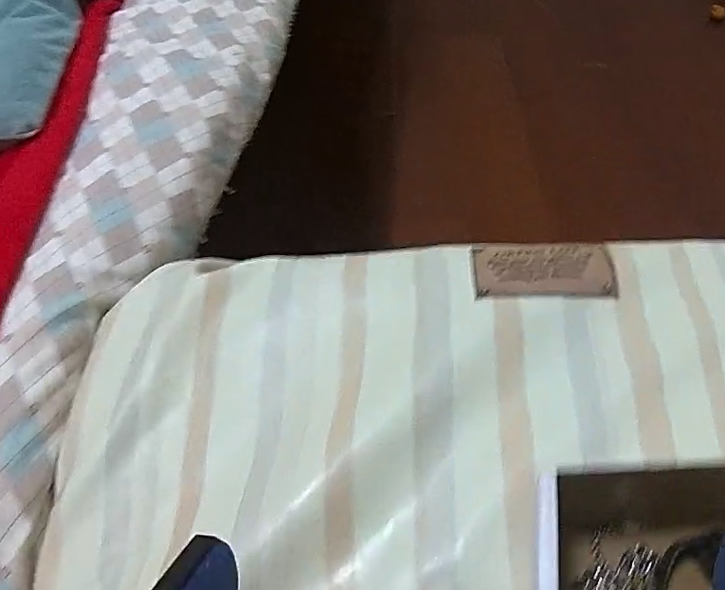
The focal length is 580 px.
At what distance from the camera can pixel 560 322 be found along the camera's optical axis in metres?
0.27

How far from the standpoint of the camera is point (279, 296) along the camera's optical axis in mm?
317

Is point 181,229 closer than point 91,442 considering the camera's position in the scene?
No

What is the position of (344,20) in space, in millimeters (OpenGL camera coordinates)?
(-75, 739, -1449)

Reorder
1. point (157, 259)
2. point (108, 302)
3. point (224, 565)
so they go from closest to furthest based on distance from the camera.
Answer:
point (224, 565)
point (108, 302)
point (157, 259)

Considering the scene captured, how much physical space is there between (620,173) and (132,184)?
0.82 m

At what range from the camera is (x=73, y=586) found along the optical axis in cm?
23.9

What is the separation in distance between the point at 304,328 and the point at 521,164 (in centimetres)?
79.2

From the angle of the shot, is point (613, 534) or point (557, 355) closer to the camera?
point (613, 534)

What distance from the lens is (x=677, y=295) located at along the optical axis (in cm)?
26.7

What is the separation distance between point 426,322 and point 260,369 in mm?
87

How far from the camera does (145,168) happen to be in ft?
1.36

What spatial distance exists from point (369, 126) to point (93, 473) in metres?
0.96

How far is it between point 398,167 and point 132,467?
2.776 ft

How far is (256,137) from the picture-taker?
1.18 meters

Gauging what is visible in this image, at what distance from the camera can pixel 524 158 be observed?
995 mm

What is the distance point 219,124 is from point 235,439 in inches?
11.65

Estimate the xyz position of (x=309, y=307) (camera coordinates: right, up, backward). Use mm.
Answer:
(-28, -6, -307)

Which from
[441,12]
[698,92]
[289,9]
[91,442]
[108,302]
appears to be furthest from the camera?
[441,12]

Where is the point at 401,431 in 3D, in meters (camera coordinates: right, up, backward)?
(0.017, -0.060, -0.252)

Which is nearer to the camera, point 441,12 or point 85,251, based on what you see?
point 85,251

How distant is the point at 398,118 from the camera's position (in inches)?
44.42

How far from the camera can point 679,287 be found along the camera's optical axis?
26.9 centimetres
